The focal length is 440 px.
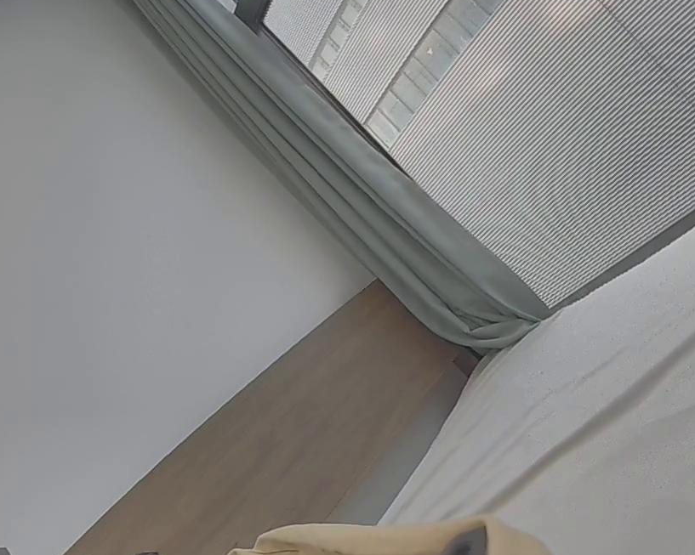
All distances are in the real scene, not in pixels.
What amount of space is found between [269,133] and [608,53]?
1.127 meters

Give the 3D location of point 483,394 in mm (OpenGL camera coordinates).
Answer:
(371, -333, -1173)

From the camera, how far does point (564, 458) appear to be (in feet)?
1.905

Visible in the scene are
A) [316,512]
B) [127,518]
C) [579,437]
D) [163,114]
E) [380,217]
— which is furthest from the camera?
[163,114]

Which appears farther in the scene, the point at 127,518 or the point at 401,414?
the point at 401,414

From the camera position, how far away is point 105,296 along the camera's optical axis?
122.9 centimetres

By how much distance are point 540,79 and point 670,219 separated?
0.554 m

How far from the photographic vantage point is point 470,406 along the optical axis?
1175 mm

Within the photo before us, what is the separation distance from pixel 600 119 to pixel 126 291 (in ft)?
4.601

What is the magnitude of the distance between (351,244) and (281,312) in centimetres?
33.5

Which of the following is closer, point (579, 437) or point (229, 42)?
point (579, 437)

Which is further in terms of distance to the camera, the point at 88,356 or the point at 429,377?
the point at 429,377

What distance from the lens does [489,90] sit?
121.1 cm

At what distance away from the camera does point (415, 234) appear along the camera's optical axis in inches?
55.15

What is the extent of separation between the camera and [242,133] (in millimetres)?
1709

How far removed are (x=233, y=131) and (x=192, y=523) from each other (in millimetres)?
1366

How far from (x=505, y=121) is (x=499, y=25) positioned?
0.280 m

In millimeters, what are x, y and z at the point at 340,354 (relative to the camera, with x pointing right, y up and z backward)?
(-25, -231, -1343)

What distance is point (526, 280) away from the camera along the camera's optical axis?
1389 mm

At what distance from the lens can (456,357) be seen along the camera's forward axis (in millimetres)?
1478

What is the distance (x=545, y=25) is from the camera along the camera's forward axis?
40.43 inches

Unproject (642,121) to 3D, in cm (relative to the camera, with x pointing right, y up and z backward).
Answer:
(75.8, 43.9, -96.5)

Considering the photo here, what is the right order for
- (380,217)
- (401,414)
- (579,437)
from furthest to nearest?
(380,217) → (401,414) → (579,437)
